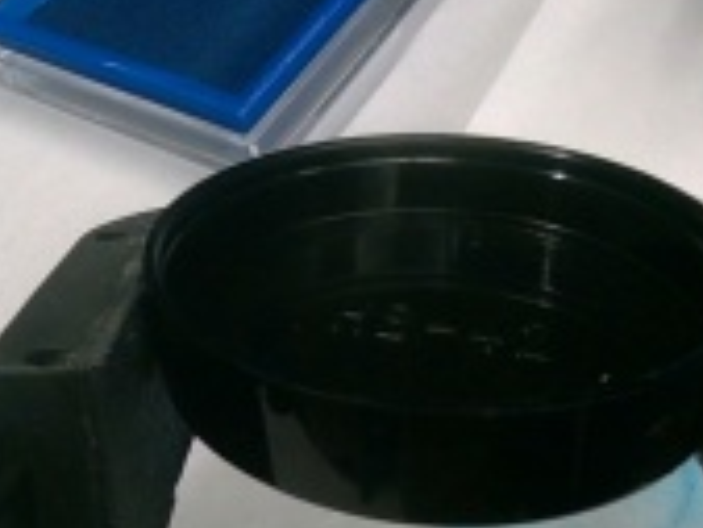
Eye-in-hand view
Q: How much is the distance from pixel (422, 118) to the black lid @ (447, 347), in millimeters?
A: 125 millimeters.
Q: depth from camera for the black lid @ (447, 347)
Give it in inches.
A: 3.3 inches.
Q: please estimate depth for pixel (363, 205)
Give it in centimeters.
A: 9.3 centimeters.
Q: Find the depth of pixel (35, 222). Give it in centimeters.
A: 20.4 centimeters.
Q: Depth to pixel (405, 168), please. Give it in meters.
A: 0.093 meters.
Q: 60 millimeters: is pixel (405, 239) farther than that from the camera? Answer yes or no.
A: Yes.
